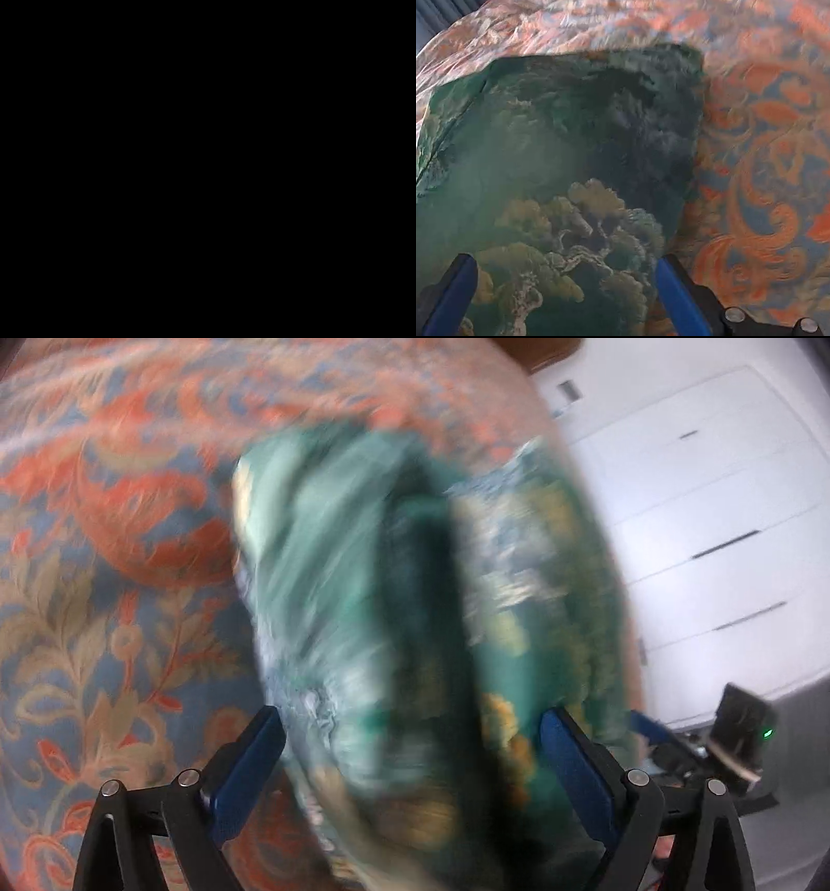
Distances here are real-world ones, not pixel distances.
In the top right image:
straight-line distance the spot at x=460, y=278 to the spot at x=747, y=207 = 7.9 in
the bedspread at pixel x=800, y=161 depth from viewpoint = 8.5 in
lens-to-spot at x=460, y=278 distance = 3.4 in
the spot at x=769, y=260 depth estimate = 7.0 in
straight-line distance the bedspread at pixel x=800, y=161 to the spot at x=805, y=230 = 2.5 in
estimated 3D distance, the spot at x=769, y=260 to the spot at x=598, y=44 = 15.7 in
